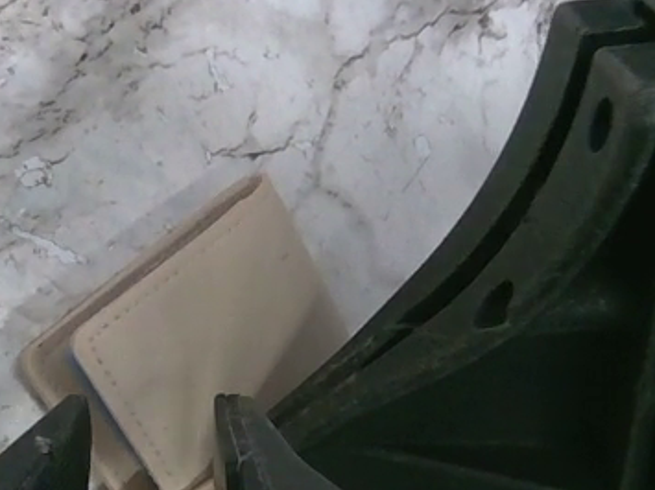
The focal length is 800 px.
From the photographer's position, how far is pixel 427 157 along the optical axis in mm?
267

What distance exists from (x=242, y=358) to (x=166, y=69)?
0.08 m

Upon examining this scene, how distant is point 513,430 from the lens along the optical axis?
15.9 centimetres

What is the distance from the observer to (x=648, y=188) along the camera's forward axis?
0.12 metres

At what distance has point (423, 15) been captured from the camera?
0.874 feet

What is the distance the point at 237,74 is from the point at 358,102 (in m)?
0.04

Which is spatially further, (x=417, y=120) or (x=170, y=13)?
(x=417, y=120)

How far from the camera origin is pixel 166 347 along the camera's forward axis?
18.2cm

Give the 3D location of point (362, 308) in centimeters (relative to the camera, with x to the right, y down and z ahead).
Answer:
(1.0, 2.0, 24.7)

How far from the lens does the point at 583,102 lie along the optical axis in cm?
13.2

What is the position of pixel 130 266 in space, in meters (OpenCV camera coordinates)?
(-0.048, 0.005, 0.191)

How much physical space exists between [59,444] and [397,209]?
166mm

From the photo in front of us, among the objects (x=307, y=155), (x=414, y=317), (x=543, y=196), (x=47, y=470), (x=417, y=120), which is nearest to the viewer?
(x=47, y=470)

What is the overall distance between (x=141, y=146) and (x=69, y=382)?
61 millimetres

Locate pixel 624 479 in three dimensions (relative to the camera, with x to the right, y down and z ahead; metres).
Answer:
(0.050, 0.041, 0.144)

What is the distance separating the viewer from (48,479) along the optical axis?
95 millimetres

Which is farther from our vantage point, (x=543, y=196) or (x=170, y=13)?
(x=170, y=13)

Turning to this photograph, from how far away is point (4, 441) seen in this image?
17.1 centimetres

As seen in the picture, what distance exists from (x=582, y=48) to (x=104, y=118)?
107 mm

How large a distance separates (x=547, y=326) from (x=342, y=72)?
12.8 centimetres

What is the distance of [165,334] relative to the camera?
0.596 ft

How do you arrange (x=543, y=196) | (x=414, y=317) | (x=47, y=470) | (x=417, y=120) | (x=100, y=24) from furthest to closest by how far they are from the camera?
(x=417, y=120)
(x=100, y=24)
(x=414, y=317)
(x=543, y=196)
(x=47, y=470)

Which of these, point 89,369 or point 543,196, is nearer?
point 543,196
